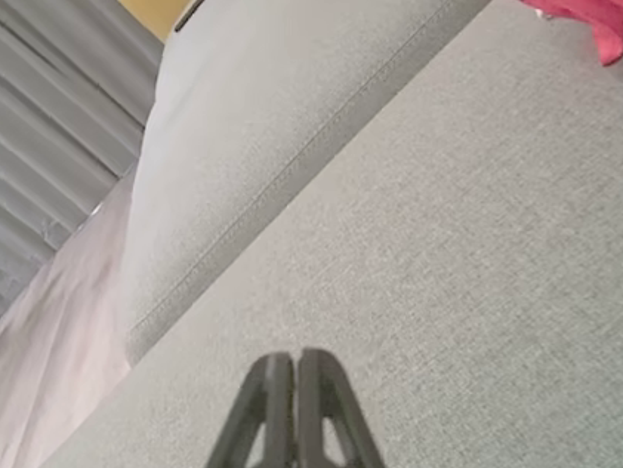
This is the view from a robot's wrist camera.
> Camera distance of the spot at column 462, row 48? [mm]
428 mm, roughly.
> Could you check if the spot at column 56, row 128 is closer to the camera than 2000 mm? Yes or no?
No.
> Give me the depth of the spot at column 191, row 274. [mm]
Approximately 704 mm.
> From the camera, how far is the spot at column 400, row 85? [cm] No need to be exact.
67 cm.
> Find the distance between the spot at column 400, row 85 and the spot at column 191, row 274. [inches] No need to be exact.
Close to 10 in.
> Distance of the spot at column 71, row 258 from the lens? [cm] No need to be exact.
About 352 cm.
